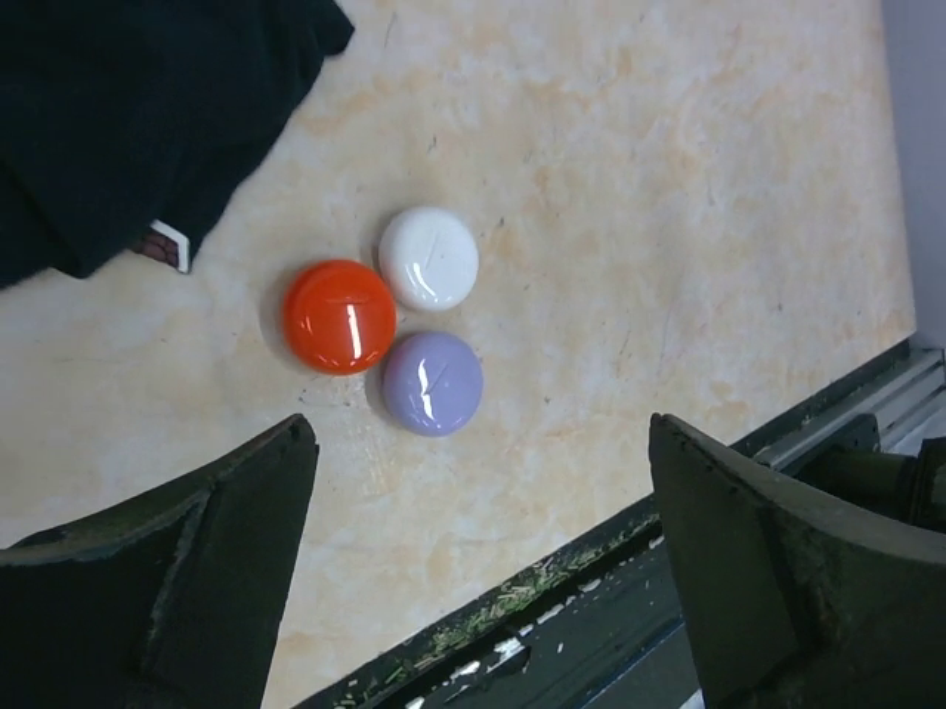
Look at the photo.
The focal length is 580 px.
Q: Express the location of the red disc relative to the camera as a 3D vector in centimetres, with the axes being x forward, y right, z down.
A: 23.6, -5.7, -1.6
